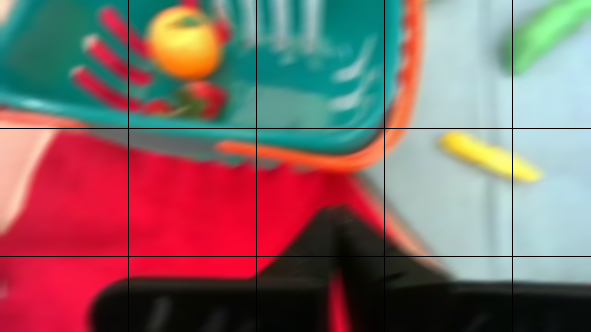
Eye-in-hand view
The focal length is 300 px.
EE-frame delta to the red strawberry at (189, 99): left by 3.6 inches, then up by 1.1 inches, then forward by 5.2 inches
